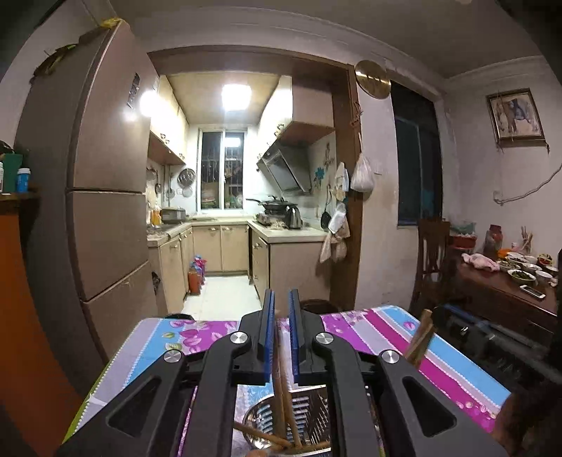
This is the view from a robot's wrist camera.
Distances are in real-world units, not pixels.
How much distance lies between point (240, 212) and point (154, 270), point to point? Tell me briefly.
Close to 2.17 m.
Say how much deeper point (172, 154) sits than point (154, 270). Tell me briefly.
By about 0.83 m.
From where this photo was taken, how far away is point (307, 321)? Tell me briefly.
Point (307, 321) sits about 0.09 m away.
